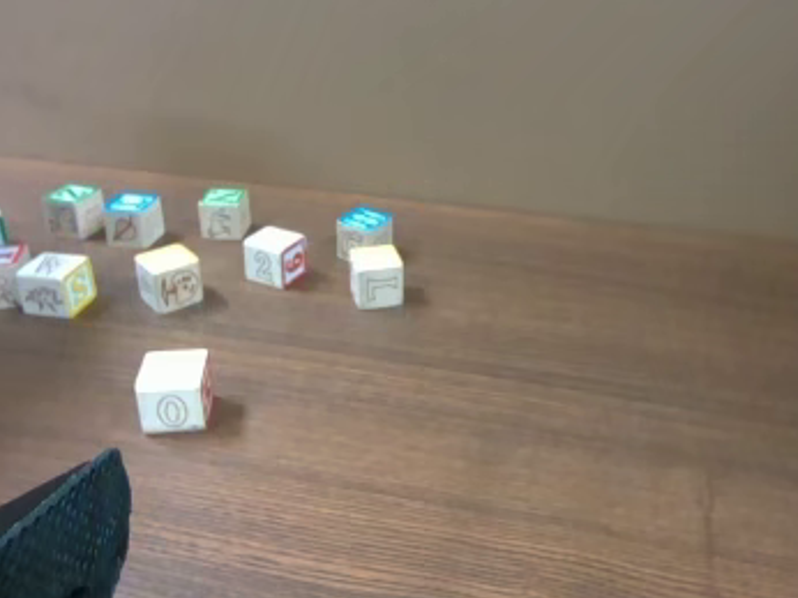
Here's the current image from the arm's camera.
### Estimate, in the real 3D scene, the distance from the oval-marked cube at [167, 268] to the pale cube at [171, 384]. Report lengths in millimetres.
Looks like 120 millimeters.

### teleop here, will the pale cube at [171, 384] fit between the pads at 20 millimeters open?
No

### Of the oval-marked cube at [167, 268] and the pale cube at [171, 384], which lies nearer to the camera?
The pale cube sits closer.

